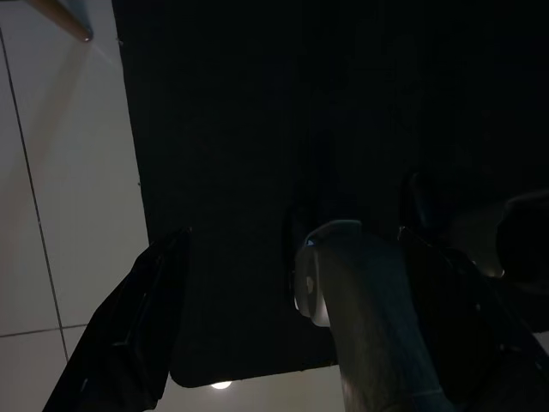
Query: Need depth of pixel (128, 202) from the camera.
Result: Approximately 66.3 centimetres.
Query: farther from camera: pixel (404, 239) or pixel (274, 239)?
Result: Pixel (274, 239).
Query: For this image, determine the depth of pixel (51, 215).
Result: Approximately 65.2 centimetres.
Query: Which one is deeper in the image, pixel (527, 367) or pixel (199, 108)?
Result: Pixel (199, 108).
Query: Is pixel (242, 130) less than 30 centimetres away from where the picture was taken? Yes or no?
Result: No.
